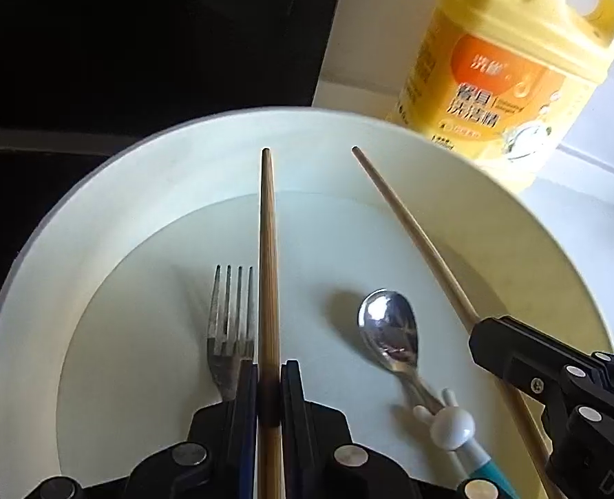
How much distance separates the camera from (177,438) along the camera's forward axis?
6.43 inches

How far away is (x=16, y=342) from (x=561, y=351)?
19.8 centimetres

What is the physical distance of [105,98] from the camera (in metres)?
0.26

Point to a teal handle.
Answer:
(492, 475)

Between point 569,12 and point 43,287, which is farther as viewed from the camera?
point 569,12

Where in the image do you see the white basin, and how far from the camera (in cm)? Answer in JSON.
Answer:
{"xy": [21, 289], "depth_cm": 13.4}

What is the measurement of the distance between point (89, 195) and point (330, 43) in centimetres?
23.4

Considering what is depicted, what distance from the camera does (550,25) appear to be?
0.662 ft

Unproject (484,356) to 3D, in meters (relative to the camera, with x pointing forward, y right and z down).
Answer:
(0.148, 0.068, 0.040)

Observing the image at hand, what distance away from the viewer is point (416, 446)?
0.606 feet

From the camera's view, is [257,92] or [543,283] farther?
[257,92]

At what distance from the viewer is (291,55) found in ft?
0.79

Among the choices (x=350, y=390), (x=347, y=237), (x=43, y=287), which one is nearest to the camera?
(x=43, y=287)

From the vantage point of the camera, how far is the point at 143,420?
0.16 m

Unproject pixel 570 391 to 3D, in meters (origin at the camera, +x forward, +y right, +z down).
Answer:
(0.104, 0.081, 0.041)

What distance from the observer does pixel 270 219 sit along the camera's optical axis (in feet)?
0.57

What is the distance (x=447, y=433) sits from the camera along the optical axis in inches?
6.88

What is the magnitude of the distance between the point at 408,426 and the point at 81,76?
11.50 inches

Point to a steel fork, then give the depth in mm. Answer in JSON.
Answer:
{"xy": [231, 330], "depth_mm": 197}

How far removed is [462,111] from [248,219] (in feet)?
0.52
